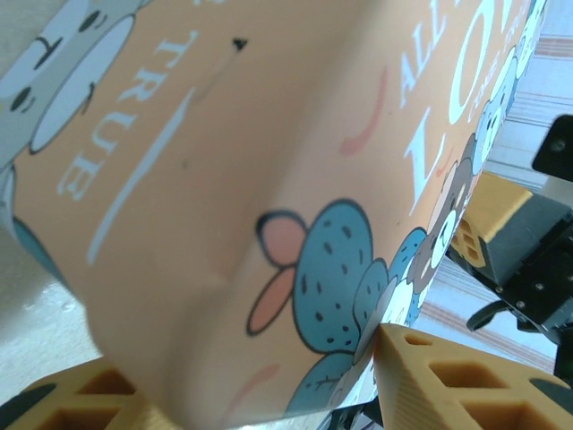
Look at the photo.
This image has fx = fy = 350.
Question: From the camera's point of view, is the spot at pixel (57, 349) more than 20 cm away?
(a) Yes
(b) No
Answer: b

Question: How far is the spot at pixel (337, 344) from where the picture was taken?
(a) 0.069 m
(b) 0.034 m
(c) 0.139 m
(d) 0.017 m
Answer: a

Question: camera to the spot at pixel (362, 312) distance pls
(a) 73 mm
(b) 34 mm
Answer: a

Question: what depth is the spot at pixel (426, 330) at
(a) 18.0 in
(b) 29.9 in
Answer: b

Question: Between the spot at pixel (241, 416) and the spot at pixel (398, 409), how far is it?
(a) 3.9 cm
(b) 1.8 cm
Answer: a

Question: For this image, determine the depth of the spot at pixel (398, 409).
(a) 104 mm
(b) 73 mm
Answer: b

